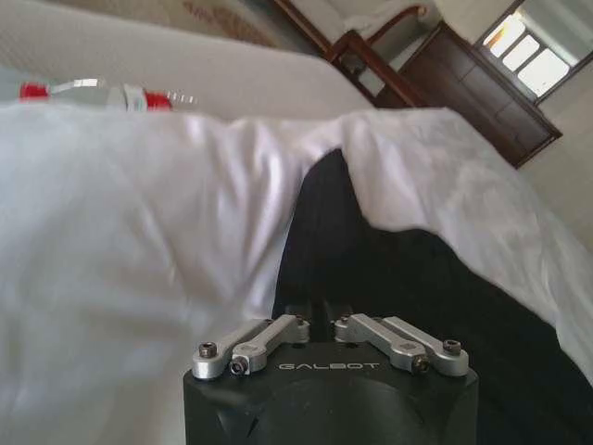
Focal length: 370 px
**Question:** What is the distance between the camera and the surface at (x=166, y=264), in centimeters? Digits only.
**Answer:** 16.7

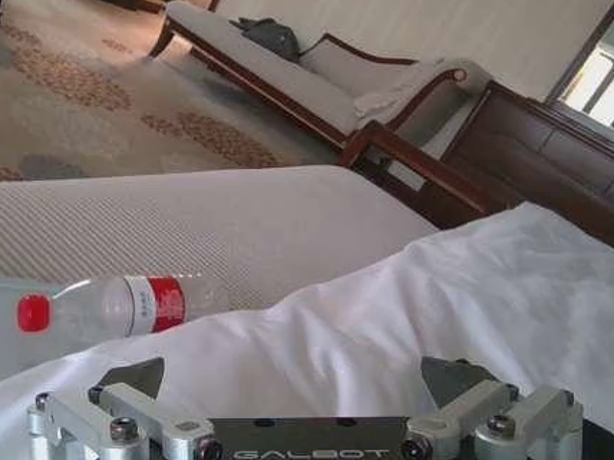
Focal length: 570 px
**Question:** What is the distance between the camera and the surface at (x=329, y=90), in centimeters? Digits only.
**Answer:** 323.5

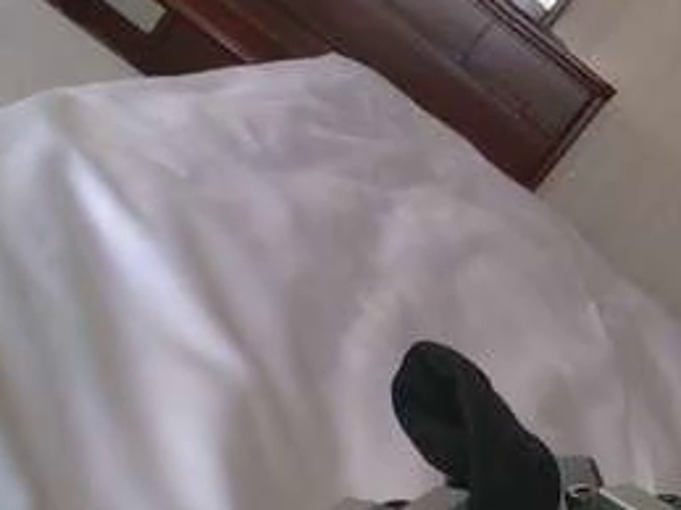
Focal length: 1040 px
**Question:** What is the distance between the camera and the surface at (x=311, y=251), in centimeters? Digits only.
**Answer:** 56.2

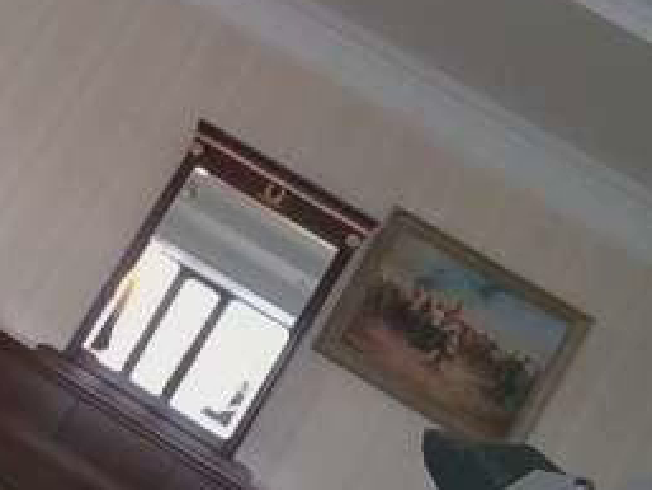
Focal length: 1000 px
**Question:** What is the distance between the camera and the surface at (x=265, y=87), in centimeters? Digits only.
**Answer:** 376.2

